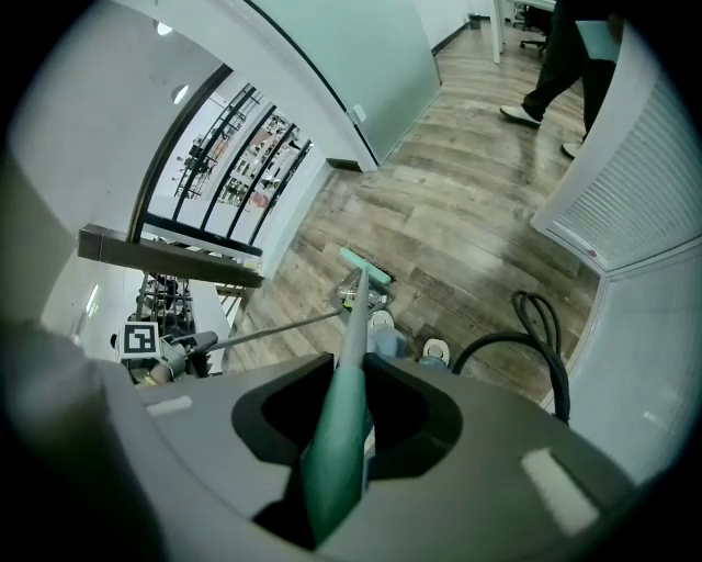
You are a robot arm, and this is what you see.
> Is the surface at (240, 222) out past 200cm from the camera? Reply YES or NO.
NO
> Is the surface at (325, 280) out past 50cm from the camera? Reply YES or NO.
YES
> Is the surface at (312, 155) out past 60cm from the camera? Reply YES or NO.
YES
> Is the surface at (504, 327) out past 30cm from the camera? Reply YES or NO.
YES
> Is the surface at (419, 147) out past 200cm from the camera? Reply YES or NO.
NO
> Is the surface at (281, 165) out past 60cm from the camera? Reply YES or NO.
YES
